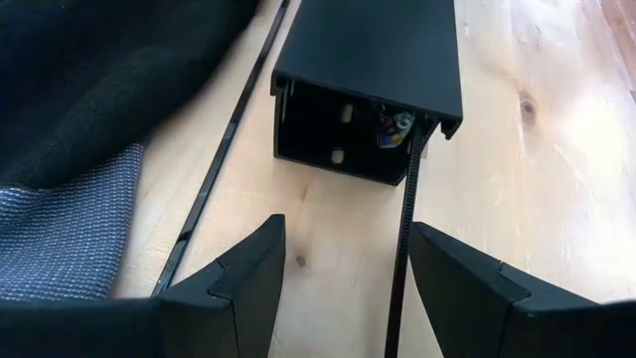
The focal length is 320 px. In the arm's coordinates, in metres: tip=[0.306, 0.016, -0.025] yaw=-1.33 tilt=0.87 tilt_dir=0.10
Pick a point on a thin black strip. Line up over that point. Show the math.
Thin black strip: pixel (166, 276)
Where the gripper would land: (341, 251)
Gap right in the picture ≈ -0.061 m
Gap up in the picture ≈ -0.011 m
Picture right, in the arm's axes = (cos(yaw), sin(yaw)) = (cos(-1.33), sin(-1.33)) = (0.238, -0.971)
Picture up, in the arm's axes = (-sin(yaw), cos(yaw)) = (0.971, 0.238)
Move = gap right × picture right + gap up × picture up = -0.061 × (0.238, -0.971) + (-0.011) × (0.971, 0.238) = (-0.025, 0.057) m
Goal = tip + move = (0.306, 0.016) + (-0.025, 0.057) = (0.281, 0.073) m
Length of the move = √((-0.025)² + 0.057²) = 0.062 m
Already lined up (within 0.02 m)? 0.062 ≥ 0.02, so no
